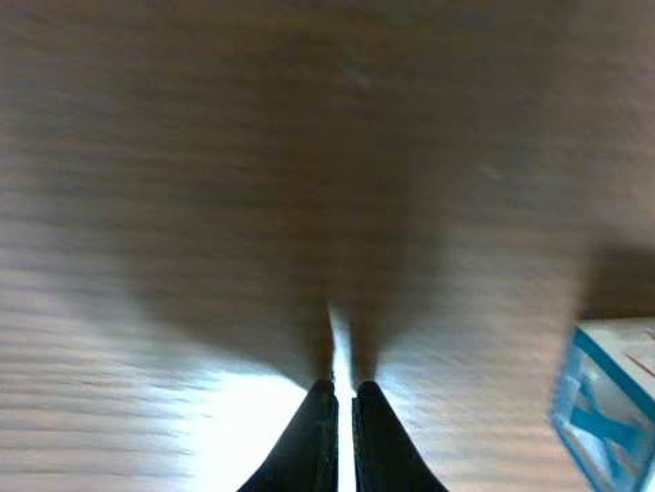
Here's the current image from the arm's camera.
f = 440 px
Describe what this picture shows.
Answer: Two dark, pointed gripper fingers reach over a brown wood-grain surface with a bright reflection, and a pale block with blue markings sits partly in view at the right.
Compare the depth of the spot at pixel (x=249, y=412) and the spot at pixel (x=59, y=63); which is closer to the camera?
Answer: The spot at pixel (x=59, y=63)
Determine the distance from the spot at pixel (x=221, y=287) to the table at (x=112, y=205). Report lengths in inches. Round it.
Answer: About 1in
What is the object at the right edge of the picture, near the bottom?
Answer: It is a small pale block or box with blue edges and a blue design on its side.
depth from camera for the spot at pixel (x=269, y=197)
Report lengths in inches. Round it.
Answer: About 3in
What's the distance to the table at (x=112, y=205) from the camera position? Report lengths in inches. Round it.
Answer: About 3in
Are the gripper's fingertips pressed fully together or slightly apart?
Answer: Slightly apart
